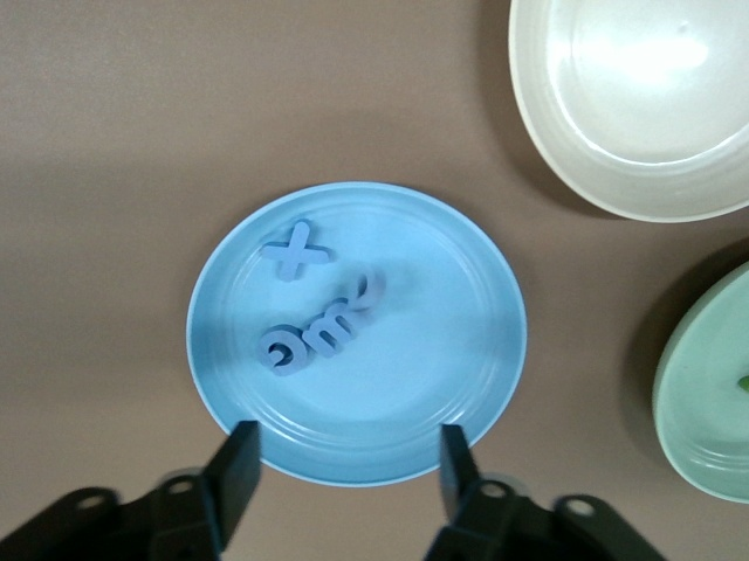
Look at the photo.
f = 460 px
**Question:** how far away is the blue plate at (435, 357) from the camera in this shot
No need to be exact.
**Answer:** 29 cm

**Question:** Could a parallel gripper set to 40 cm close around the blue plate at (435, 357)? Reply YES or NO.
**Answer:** YES

